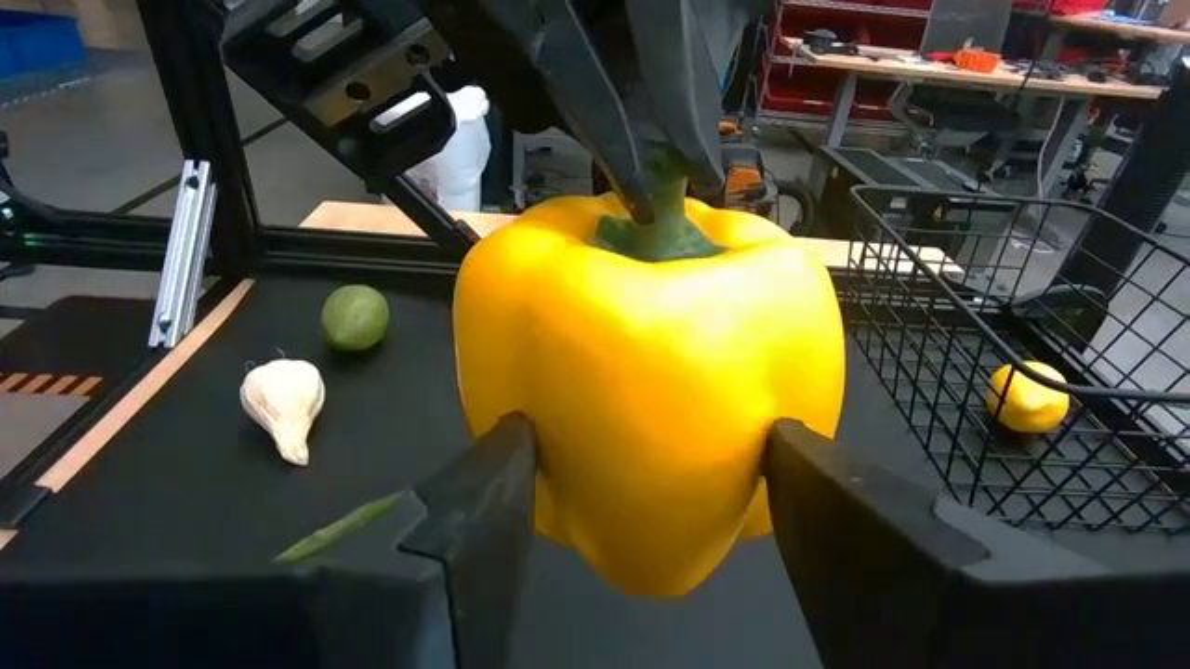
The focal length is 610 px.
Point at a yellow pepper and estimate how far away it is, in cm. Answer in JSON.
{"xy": [651, 355], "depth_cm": 9.0}
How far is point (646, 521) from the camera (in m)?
0.099
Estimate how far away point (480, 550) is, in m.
0.070
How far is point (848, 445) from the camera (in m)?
0.421
